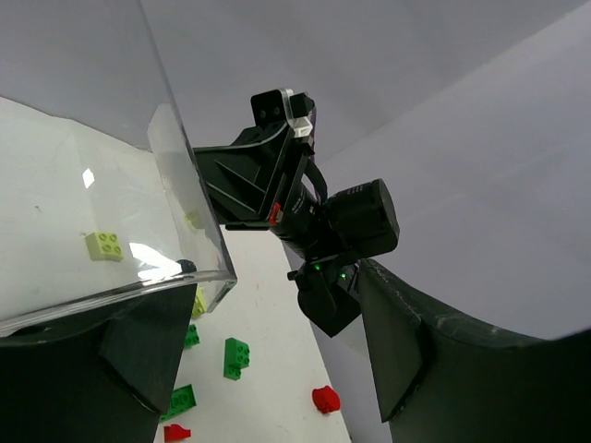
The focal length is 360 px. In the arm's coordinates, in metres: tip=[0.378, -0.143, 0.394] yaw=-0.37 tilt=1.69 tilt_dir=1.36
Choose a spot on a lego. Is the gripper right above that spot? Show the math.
Lego: pixel (103, 246)
Going straight down, the gripper lands: left of the picture
Error right in the picture: about 0.031 m
Error up in the picture: about 0.272 m
Picture right, in the arm's axes = (cos(yaw), sin(yaw)) = (cos(-0.37), sin(-0.37)) = (0.932, -0.362)
Picture up, in the arm's axes = (-sin(yaw), cos(yaw)) = (0.362, 0.932)
Move = error right * picture right + error up * picture up = 0.031 * (0.932, -0.362) + 0.272 * (0.362, 0.932) = (0.127, 0.242) m
Target = tip + move = (0.378, -0.143) + (0.127, 0.242) = (0.505, 0.099) m
Distance to move = sqrt(0.127^2 + 0.242^2) = 0.273 m
Lined up (within 0.02 m)? 0.273 >= 0.02, so no
